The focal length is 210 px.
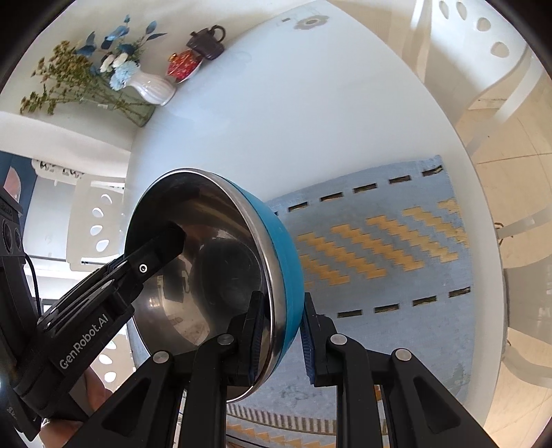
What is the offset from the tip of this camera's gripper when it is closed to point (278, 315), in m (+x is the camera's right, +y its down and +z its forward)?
(-0.001, -0.005, -0.039)

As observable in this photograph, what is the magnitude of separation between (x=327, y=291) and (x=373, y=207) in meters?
0.10

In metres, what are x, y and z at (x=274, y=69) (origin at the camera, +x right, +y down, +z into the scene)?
(-0.007, -0.328, 0.299)

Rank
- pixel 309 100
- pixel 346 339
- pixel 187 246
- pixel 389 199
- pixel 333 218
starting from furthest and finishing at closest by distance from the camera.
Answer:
pixel 309 100
pixel 333 218
pixel 389 199
pixel 187 246
pixel 346 339

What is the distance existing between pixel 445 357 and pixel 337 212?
202 millimetres

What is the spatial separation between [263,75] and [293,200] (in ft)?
0.91

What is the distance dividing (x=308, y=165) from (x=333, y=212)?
0.227 ft

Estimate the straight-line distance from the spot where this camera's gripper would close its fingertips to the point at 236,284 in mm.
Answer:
52

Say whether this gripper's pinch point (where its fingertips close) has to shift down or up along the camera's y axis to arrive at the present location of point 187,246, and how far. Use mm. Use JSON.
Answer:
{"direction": "up", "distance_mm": 35}

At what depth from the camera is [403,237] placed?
7.32 inches

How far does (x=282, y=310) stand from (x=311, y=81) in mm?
335

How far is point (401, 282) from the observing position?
0.599 ft

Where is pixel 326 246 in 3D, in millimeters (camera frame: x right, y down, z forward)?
(51, 2, 224)

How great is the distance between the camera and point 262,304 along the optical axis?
0.348 ft

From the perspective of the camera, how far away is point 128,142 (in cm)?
57.1

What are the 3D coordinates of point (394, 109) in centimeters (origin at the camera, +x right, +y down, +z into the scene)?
(14.6, -16.9, 19.7)

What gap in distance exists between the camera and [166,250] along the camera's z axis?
0.452ft

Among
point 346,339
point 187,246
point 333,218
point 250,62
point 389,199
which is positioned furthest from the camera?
point 250,62

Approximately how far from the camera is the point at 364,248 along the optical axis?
204 mm

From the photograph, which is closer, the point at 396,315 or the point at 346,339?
the point at 346,339

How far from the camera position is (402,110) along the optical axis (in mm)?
193

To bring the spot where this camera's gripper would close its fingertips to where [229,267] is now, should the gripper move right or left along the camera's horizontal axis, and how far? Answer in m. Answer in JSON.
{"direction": "left", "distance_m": 0.040}

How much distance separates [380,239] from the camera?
0.20 meters

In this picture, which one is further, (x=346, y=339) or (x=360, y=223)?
(x=360, y=223)

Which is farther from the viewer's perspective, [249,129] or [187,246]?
[249,129]

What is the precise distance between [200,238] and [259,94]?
0.965 feet

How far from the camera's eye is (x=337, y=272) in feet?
0.71
